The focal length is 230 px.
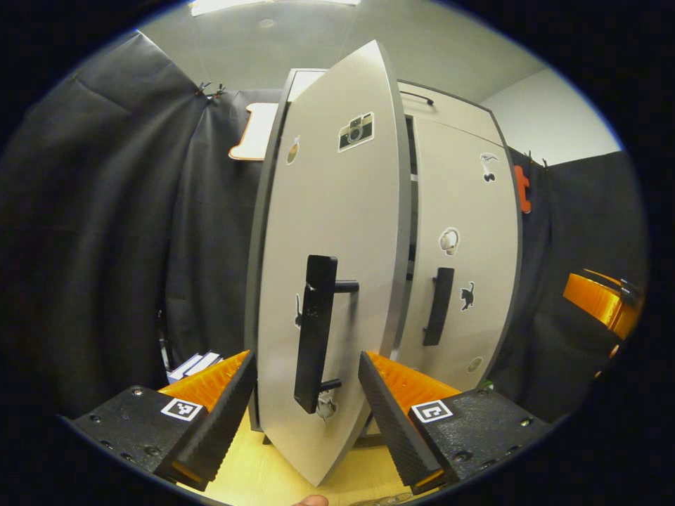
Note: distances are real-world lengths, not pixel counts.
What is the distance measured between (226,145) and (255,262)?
2.452 ft

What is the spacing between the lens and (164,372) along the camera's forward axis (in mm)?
617

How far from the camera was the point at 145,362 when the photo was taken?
500 millimetres

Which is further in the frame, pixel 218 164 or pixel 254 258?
pixel 218 164

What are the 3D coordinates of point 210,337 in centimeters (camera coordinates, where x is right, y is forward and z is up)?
(-53.4, 78.6, -41.5)

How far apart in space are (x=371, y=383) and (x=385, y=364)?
18 mm

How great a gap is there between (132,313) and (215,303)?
1.176ft

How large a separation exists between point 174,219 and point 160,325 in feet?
1.66

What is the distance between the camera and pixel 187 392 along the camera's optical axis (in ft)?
0.22

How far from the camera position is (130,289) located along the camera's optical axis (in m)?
0.47

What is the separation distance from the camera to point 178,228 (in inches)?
27.98

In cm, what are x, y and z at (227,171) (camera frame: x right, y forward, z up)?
(-43.4, 77.4, 38.2)

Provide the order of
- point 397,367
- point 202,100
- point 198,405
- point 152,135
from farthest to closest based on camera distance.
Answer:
point 202,100, point 152,135, point 397,367, point 198,405

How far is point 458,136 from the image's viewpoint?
0.39 meters

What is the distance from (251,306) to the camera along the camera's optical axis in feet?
1.17

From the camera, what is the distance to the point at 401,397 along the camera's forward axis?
87 mm

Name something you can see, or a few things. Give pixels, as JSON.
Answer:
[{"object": "black handle", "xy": [314, 331]}, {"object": "bench", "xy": [263, 477]}]

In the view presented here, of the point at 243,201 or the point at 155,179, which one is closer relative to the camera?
the point at 155,179
